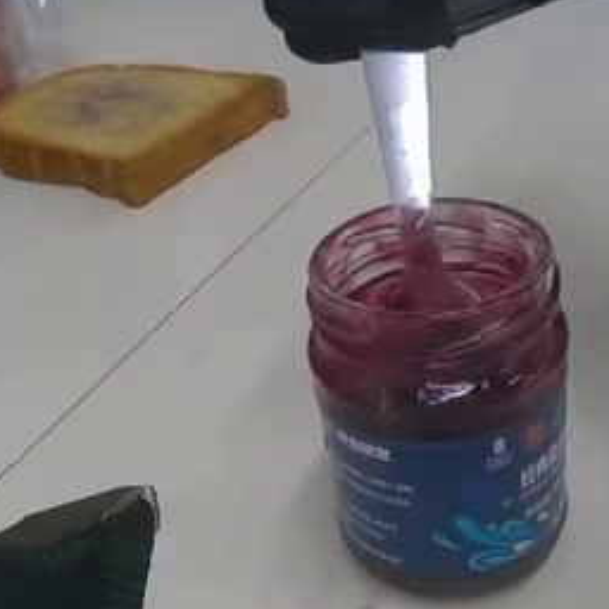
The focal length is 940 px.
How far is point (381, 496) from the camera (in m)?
0.20
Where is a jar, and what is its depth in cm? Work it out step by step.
Location: (443, 403)
Edge pixels: (318, 401), (563, 392)
Size in the image = √((563 − 318)² + (401 − 392)²) = 245 px
True size ≈ 5.2 cm
Distance from the camera = focal length × true size / size in the image = 940 × 5.2 / 245 = 20.0 cm
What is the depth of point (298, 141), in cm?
46.4
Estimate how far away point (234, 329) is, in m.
0.33
